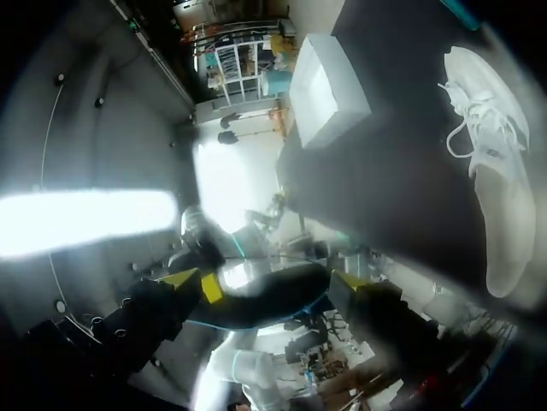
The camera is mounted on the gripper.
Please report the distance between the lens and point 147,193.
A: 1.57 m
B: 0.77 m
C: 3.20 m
C
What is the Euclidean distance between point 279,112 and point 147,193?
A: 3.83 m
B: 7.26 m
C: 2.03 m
A
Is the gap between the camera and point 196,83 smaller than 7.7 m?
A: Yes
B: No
A
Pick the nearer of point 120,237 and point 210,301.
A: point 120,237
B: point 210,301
B
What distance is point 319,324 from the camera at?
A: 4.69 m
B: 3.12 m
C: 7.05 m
B
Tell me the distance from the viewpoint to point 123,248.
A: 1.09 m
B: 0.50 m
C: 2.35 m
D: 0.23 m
C
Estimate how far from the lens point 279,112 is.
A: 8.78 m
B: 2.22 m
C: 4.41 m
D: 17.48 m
C
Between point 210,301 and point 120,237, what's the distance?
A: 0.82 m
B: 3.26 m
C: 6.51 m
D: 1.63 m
B
